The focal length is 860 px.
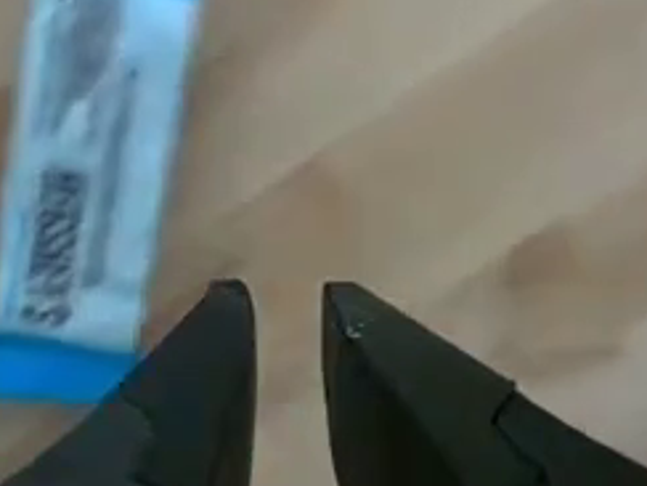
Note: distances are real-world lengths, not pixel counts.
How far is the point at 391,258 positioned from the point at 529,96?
0.04 meters

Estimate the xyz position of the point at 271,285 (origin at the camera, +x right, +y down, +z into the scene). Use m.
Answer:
(-0.011, 0.009, 0.181)

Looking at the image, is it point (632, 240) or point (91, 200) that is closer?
point (91, 200)

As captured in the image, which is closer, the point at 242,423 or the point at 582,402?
the point at 242,423

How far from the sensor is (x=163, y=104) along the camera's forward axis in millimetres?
153

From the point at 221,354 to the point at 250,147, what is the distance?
94 millimetres

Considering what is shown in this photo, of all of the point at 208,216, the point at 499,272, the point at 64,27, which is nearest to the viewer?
the point at 64,27

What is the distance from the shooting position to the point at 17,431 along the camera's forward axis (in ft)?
0.57

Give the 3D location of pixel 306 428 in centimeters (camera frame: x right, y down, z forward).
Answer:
(-0.5, 4.0, 19.3)

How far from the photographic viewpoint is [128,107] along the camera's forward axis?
152 millimetres

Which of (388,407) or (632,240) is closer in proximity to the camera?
(388,407)

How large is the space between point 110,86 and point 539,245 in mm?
101

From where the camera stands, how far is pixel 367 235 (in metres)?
0.18

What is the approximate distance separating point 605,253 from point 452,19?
0.214 ft

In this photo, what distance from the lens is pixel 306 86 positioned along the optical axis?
0.562ft

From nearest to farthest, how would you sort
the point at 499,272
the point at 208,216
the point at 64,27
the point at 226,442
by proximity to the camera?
the point at 226,442 < the point at 64,27 < the point at 208,216 < the point at 499,272

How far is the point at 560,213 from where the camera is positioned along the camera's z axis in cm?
19.6

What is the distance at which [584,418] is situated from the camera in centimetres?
21.4

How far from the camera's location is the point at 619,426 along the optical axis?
0.22 meters

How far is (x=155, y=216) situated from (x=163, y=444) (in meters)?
0.10

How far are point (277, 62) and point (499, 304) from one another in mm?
75

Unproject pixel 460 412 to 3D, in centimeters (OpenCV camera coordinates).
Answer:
(1.1, 1.4, 7.4)

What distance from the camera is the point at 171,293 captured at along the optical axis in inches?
6.91
